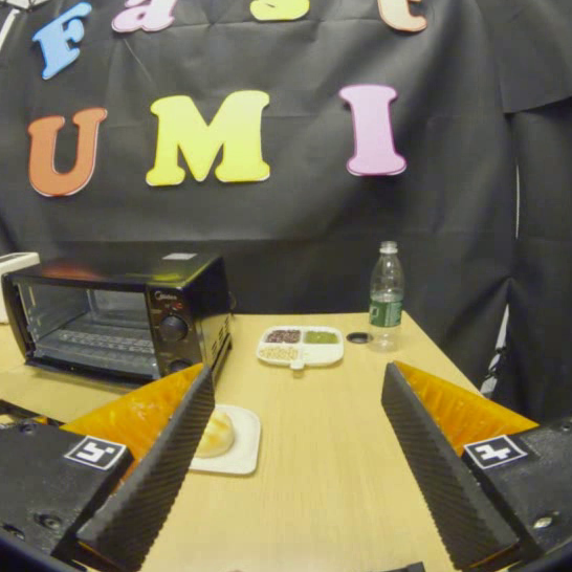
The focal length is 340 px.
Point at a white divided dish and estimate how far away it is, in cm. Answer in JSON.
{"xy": [300, 354], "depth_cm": 55.4}
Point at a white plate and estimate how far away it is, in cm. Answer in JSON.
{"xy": [235, 464], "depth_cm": 27.9}
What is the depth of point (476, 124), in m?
0.85
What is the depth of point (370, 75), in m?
0.86
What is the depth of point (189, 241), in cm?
88.3
